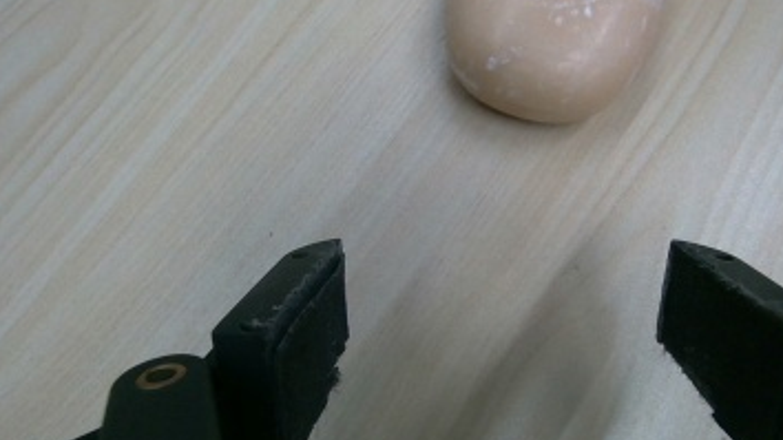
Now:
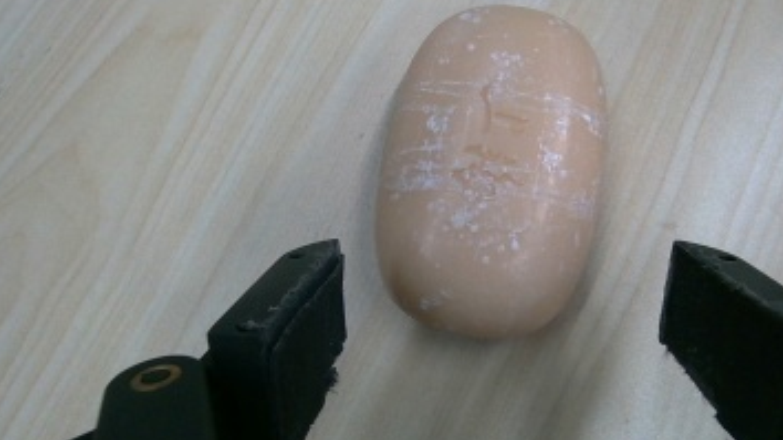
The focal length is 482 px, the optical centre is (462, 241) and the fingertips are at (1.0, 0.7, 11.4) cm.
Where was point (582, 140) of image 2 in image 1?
out of view
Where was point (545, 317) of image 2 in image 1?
[606, 95]
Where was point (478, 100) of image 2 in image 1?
out of view
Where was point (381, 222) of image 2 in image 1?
out of view
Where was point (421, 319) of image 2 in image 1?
[483, 85]
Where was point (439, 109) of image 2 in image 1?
out of view
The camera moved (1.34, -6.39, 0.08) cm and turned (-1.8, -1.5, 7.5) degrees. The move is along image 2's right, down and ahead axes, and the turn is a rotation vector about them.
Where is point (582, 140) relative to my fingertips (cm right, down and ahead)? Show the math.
Same point in image 1: out of view, so can't triangulate
Depth by eye ~ 12.0 cm
Right of the camera = (x - centre x) * depth / focal length = (582 - 462) * 12.0 / 482 = 3.0 cm
Down from the camera = (y - centre y) * depth / focal length = (140 - 241) * 12.0 / 482 = -2.5 cm
From the fingertips = (right, down, depth) - fingertips = (3.0, -2.5, 12.0) - (1.0, 0.7, 11.4) = (2.0, -3.2, 0.6) cm
Between the fingers? no
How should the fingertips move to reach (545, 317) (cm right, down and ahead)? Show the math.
Same point in image 1: (606, 95)
Lens distortion: small
Corrected for the turn = (606, 95) rotated by (1.8, 1.5, -7.5) degrees = (600, 58)
Parallax in y = 58 - 317 = -259 px
Pixels from centre = 58 - 241 = -183 px
Depth = (focal length * move down - pixels from centre * move ahead) / parallax = (482 * (-6.39) - (-183) * 0.08) / (-259) = (-3079.98 - (-14.64)) / (-259) = -3065.34 / (-259) = 11.8 cm
Right of the camera = (x - centre x) * depth / focal length = (545 - 462) * 11.8 / 482 = 2.0 cm
Down from the camera = (y - centre y) * depth / focal length = (317 - 241) * 11.8 / 482 = 1.9 cm
From the fingertips = (right, down, depth) - fingertips = (2.0, 1.9, 11.8) - (1.0, 0.7, 11.4) = (1.0, 1.2, 0.4) cm
Between the fingers? maybe
